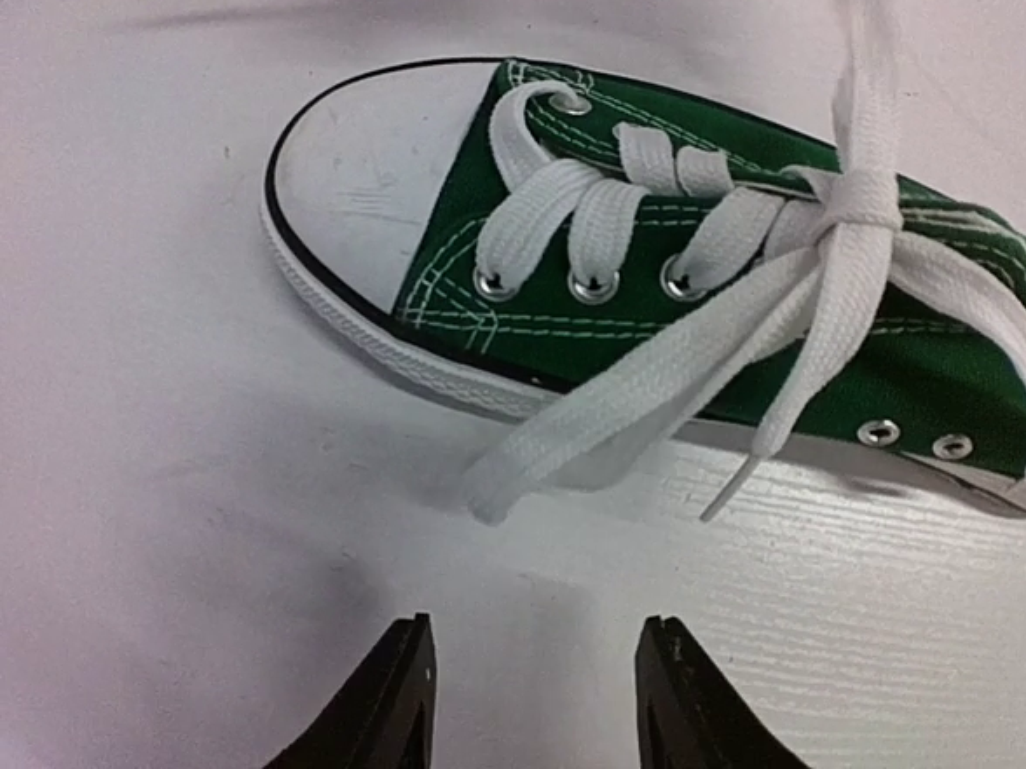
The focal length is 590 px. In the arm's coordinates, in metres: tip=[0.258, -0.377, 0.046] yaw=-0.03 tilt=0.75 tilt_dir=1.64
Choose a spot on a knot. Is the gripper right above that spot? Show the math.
Knot: pixel (862, 197)
Going straight down, the gripper lands at: (561, 604)
Error right in the image ≈ 0.052 m
Error up in the image ≈ 0.066 m
Image right, in the arm's axes = (cos(yaw), sin(yaw)) = (cos(-0.03), sin(-0.03)) = (1.000, -0.030)
Image up, in the arm's axes = (-sin(yaw), cos(yaw)) = (0.030, 1.000)
Move = error right · image right + error up · image up = 0.052 · (1.000, -0.030) + 0.066 · (0.030, 1.000) = (0.054, 0.064) m
New position = tip + move = (0.258, -0.377) + (0.054, 0.064) = (0.312, -0.313) m
Distance to move = √(0.054² + 0.064²) = 0.084 m
Lined up (within 0.02 m)? 0.084 ≥ 0.02, so no
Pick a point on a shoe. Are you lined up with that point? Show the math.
Shoe: pixel (529, 232)
Going straight down, the gripper lands at: (561, 604)
Error right in the image ≈ -0.002 m
Error up in the image ≈ 0.071 m
Image right, in the arm's axes = (cos(yaw), sin(yaw)) = (cos(-0.03), sin(-0.03)) = (1.000, -0.030)
Image up, in the arm's axes = (-sin(yaw), cos(yaw)) = (0.030, 1.000)
Move = error right · image right + error up · image up = -0.002 · (1.000, -0.030) + 0.071 · (0.030, 1.000) = (0.000, 0.071) m
New position = tip + move = (0.258, -0.377) + (0.000, 0.071) = (0.258, -0.306) m
Distance to move = √(0.000² + 0.071²) = 0.071 m
Lined up (within 0.02 m)? 0.071 ≥ 0.02, so no
